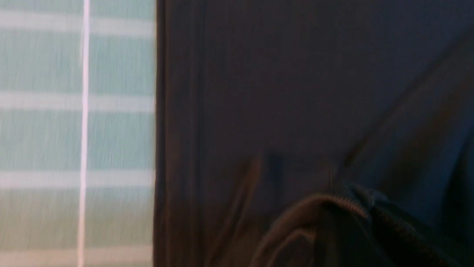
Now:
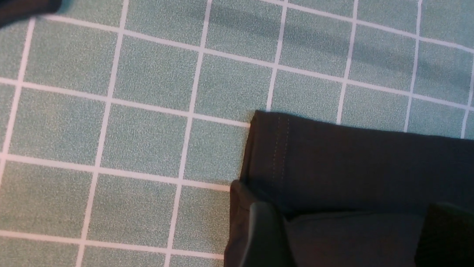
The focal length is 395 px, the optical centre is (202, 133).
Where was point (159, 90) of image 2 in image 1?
out of view
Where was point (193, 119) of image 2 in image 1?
out of view
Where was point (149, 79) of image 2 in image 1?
out of view
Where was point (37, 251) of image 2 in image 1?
out of view
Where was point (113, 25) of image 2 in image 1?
out of view
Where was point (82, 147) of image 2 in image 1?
out of view
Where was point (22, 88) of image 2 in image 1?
out of view
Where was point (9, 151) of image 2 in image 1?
out of view
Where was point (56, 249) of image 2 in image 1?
out of view
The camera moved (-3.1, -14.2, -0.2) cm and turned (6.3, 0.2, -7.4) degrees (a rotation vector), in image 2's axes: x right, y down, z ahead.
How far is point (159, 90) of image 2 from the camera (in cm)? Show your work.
Match in image 1: out of view, so can't triangulate
Estimated depth: about 23.0 cm
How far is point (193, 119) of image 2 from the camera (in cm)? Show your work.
Match in image 1: out of view, so can't triangulate
Estimated depth: about 23.3 cm
